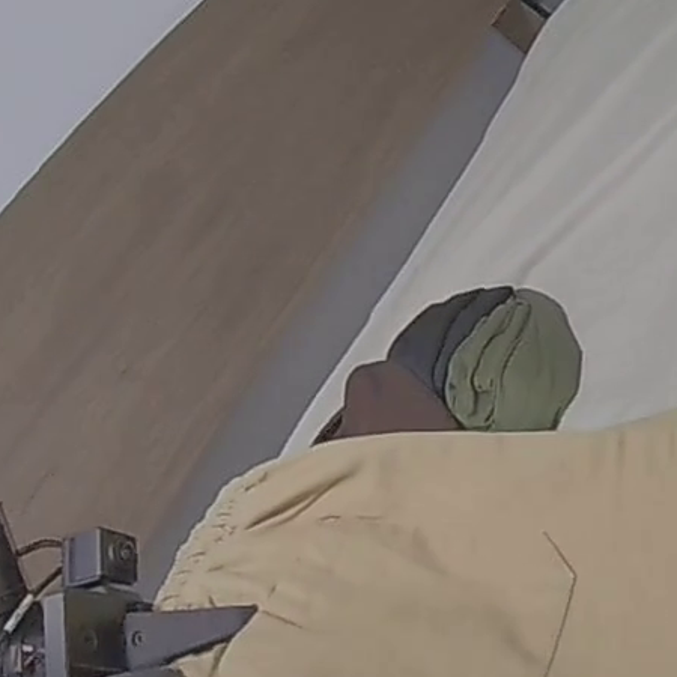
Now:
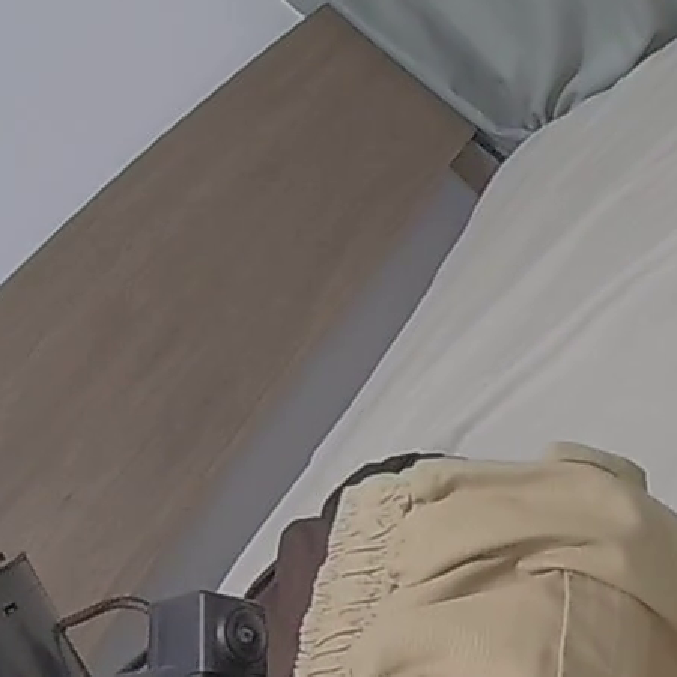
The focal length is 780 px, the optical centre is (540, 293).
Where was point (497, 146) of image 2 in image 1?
[541, 2]
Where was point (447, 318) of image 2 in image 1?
[502, 167]
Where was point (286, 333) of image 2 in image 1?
[337, 195]
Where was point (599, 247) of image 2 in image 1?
[662, 76]
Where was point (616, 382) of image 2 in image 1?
out of view
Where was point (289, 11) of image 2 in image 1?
out of view
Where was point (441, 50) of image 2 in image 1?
out of view
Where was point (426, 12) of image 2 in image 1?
out of view
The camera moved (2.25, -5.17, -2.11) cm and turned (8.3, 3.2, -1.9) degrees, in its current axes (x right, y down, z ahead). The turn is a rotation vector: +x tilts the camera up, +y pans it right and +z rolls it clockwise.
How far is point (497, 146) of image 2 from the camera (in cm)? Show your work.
In image 1: (541, 2)
Lens distortion: too large to triangulate
Depth by eye ≈ 153.1 cm
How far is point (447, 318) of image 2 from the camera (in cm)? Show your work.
In image 1: (502, 167)
Lens distortion: small
With the camera's turn undone = (502, 167) rotated by (-8.3, -3.2, 1.9) degrees = (461, 279)
Disparity in y = 279 − 318 = -39 px
Pixels from centre = 279 − 293 = -14 px
Depth = (focal length × move down − pixels from centre × move ahead) ÷ disparity = (780 × (-5.17) − (-14) × (-2.11)) ÷ (-39) = (-4032.6 − 29.54) ÷ (-39) = -4062.14 ÷ (-39) = 104.2 cm
